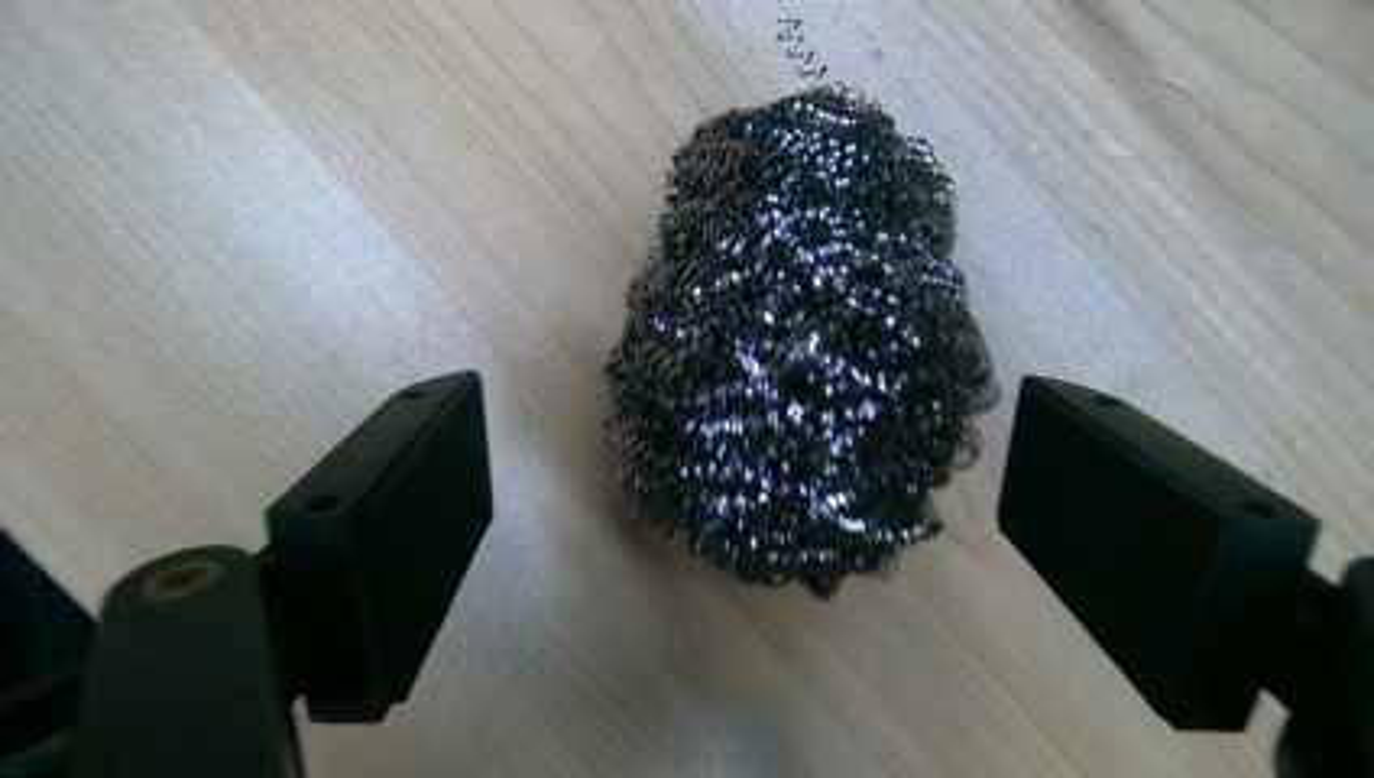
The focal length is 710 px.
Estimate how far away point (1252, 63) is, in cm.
12.2
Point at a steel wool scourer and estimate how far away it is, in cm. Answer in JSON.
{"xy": [802, 341], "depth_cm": 7.9}
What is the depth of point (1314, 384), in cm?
12.8
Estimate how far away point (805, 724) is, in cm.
13.4
